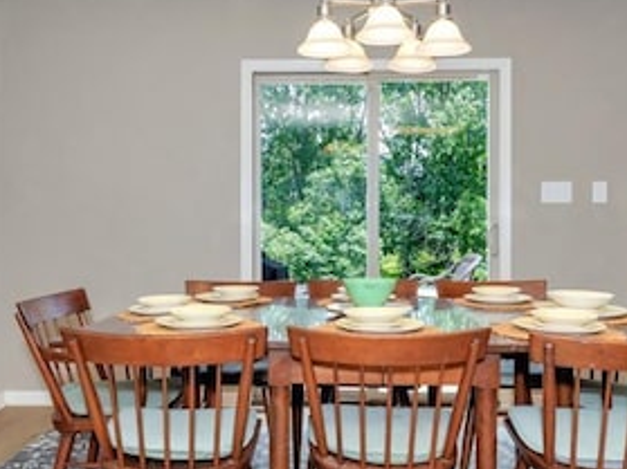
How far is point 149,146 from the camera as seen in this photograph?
177 inches

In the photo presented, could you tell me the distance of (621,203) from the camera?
4296 millimetres

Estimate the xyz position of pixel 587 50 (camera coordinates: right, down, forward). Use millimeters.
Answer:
(1601, -1064, 4327)

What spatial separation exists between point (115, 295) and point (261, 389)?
1.85m

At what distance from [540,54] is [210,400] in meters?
2.82

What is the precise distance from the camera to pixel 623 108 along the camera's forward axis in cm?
431

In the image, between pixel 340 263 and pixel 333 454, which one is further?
pixel 340 263

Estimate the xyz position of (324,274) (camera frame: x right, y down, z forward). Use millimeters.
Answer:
(75, 253, 4514)

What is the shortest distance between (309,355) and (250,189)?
107 inches

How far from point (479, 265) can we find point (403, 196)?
0.62 metres

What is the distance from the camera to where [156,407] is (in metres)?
2.43

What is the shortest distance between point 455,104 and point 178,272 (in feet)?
6.36

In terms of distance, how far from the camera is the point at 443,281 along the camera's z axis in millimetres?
3269

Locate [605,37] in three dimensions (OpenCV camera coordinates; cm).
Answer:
(170, -114, 432)

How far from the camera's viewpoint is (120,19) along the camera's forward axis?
452 centimetres

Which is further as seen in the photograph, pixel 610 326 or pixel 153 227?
pixel 153 227

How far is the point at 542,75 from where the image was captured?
4341 millimetres

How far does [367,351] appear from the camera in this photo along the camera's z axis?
1.73 m

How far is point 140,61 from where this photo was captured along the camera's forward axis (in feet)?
14.8

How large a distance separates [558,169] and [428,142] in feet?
2.57

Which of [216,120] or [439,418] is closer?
[439,418]
